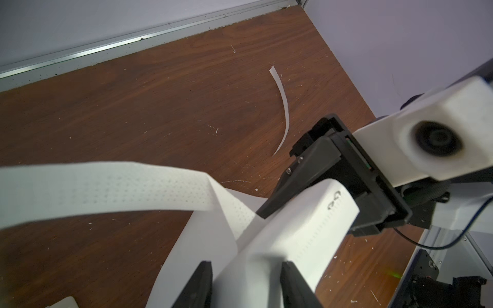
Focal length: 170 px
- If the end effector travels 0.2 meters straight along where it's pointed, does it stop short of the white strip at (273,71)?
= Yes
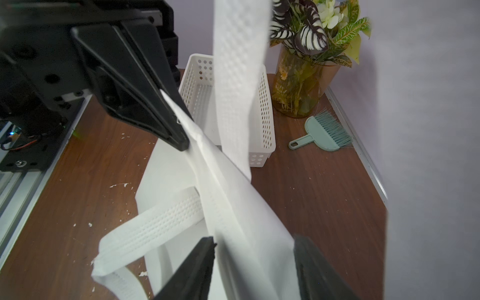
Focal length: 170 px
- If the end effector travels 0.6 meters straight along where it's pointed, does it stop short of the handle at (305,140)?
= No
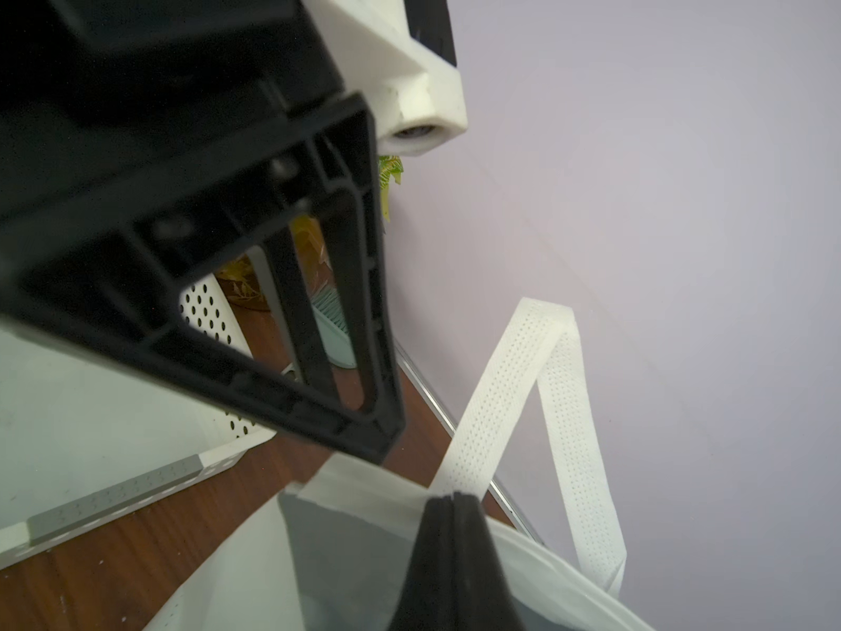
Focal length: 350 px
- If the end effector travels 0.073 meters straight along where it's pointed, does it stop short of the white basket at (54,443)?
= Yes
